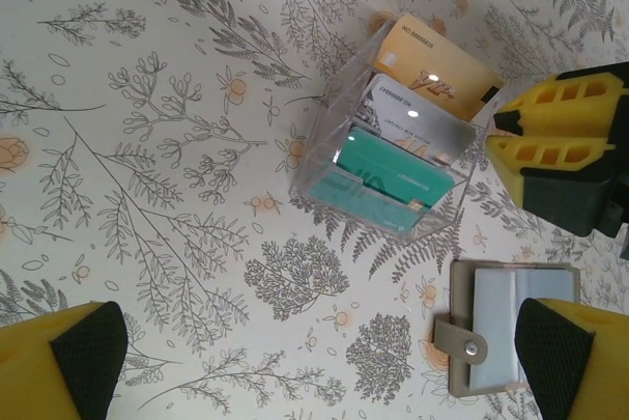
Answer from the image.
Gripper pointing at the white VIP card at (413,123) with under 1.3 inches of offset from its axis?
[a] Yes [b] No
b
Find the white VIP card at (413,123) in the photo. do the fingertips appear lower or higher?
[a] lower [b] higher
a
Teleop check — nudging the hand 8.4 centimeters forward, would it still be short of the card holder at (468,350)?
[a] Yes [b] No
a
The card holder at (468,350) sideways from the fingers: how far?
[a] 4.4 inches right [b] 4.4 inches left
a
